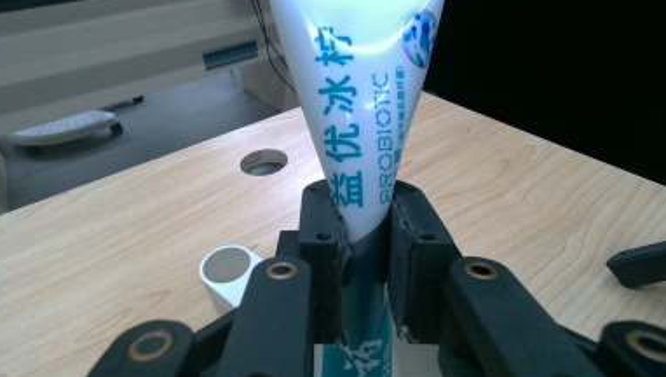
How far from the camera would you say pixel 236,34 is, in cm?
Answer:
133.3 centimeters
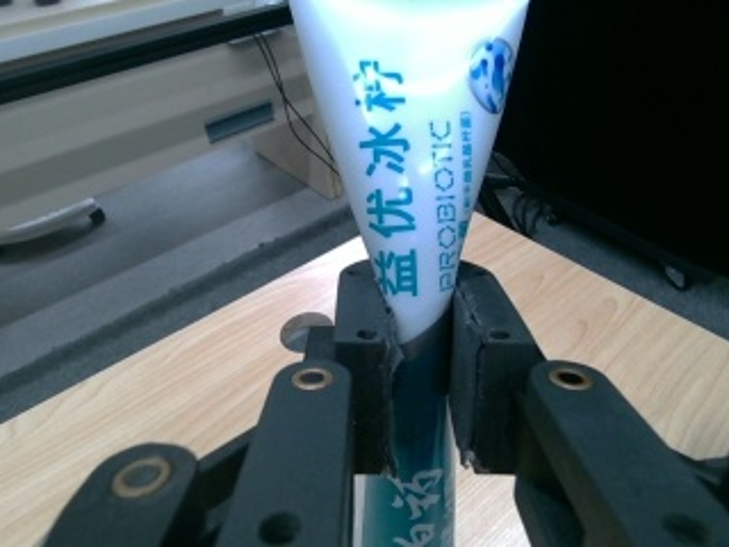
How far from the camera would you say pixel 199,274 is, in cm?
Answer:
148.1 centimeters
